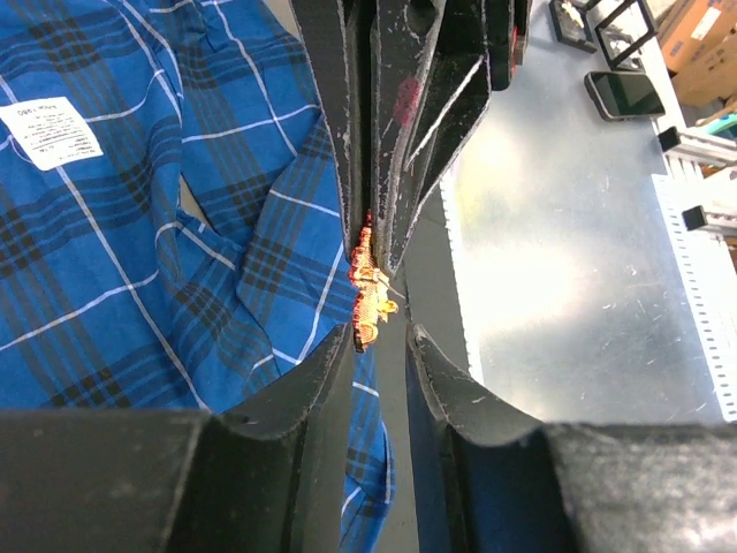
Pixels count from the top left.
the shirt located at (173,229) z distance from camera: 29.2 centimetres
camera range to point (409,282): 40.1 centimetres
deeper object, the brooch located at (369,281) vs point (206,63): Point (206,63)
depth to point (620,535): 2.9 centimetres
